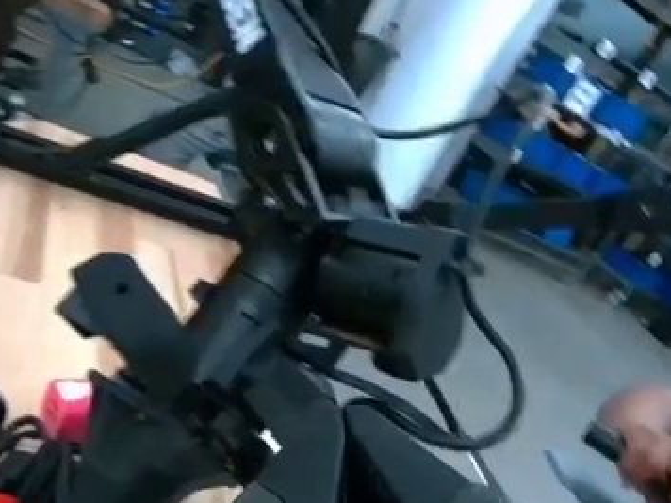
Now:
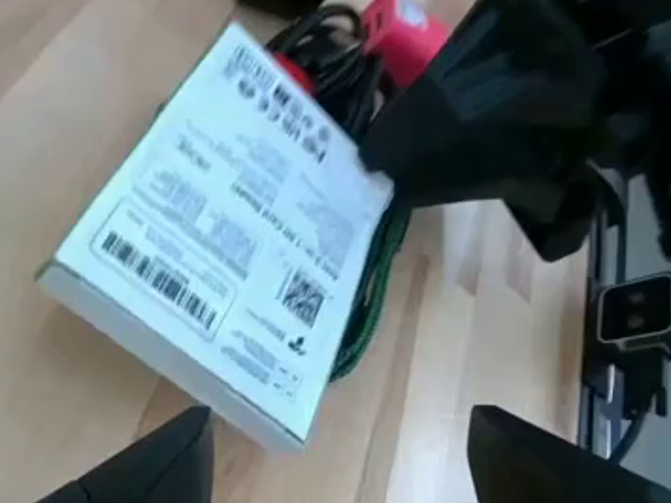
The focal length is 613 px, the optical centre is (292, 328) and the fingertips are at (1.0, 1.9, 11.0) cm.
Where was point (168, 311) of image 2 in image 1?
out of view
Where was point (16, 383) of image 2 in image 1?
out of view
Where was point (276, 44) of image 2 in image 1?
out of view
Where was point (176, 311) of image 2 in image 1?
out of view
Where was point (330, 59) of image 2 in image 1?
[22, 466]
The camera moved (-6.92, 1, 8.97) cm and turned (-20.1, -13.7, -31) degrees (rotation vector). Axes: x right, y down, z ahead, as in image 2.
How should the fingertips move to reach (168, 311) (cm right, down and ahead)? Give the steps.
Same point in image 1: out of view, so can't triangulate
Depth by eye ~ 16.4 cm
Right of the camera = (x - centre x) * depth / focal length = (168 - 292) * 16.4 / 613 = -3.3 cm
Down from the camera = (y - centre y) * depth / focal length = (311 - 328) * 16.4 / 613 = -0.5 cm
Offset = (right, down, depth) - fingertips = (-3.3, -0.5, 16.4) - (1.0, 1.9, 11.0) = (-4.3, -2.4, 5.4) cm
Between the fingers? no
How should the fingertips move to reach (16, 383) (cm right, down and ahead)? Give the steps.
Same point in image 1: out of view, so can't triangulate
Depth by eye ~ 17.5 cm
Right of the camera = (x - centre x) * depth / focal length = (16 - 292) * 17.5 / 613 = -7.9 cm
Down from the camera = (y - centre y) * depth / focal length = (383 - 328) * 17.5 / 613 = 1.6 cm
Offset = (right, down, depth) - fingertips = (-7.9, 1.6, 17.5) - (1.0, 1.9, 11.0) = (-8.9, -0.3, 6.5) cm
Between the fingers? no
